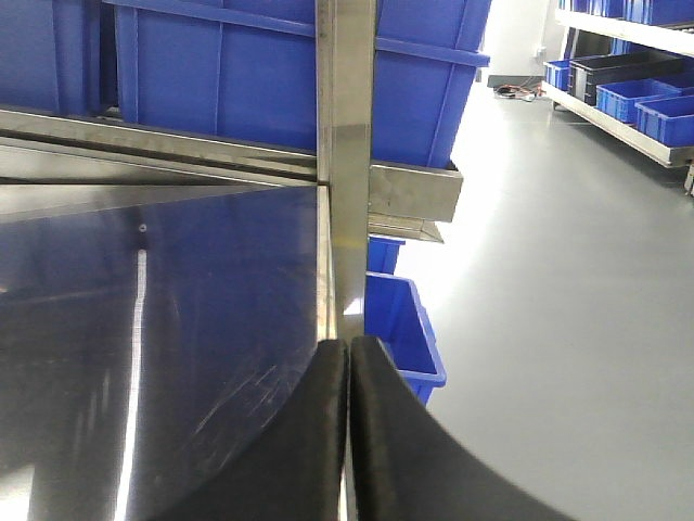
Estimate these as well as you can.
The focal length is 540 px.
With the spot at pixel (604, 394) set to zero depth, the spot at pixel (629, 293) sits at 0.47 meters.
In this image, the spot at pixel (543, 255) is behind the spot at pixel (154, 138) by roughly 1.52 meters.
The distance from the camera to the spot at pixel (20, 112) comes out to 0.65 meters.
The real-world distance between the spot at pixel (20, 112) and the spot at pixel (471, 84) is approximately 0.56 meters.
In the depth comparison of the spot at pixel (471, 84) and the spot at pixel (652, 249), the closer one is the spot at pixel (471, 84).
